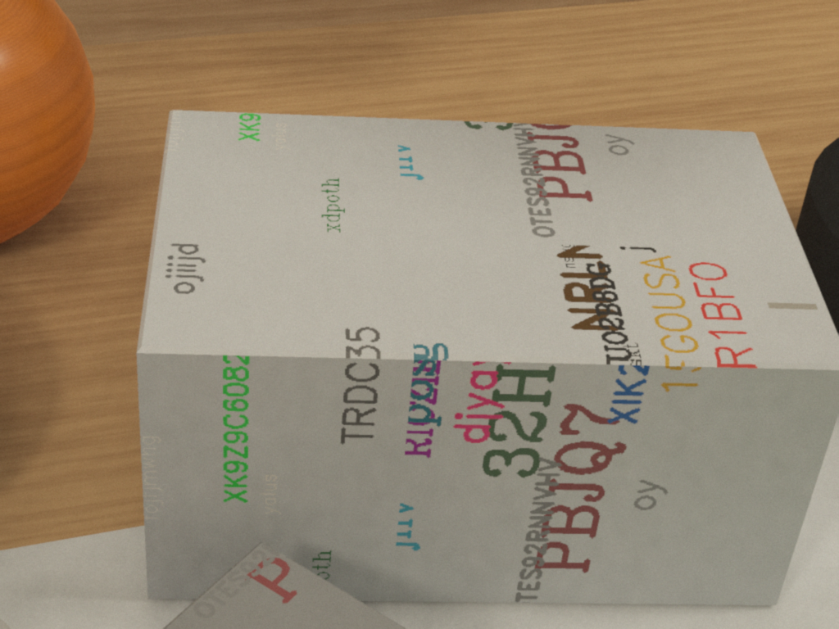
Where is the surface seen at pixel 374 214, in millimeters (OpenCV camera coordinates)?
(-9, -19, 305)

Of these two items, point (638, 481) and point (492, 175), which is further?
point (492, 175)

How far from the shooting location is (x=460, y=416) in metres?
0.28

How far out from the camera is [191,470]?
0.942ft

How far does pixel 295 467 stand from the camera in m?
0.29

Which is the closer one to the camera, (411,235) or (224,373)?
(224,373)

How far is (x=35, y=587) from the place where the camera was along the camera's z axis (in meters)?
0.31

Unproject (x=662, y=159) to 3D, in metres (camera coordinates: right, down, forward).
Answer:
(0.051, -0.033, 0.329)

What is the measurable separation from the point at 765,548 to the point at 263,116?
0.444ft

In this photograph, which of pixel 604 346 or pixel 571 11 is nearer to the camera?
pixel 604 346

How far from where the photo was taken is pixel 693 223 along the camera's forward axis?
312mm

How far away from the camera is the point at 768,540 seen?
1.007 ft

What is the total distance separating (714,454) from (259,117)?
118mm

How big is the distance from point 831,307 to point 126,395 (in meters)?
0.17

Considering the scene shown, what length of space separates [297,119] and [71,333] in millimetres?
84

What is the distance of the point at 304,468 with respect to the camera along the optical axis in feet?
0.95

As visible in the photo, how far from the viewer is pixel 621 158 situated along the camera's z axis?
0.33 metres

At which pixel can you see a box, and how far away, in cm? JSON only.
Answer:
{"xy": [479, 360], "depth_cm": 27.4}
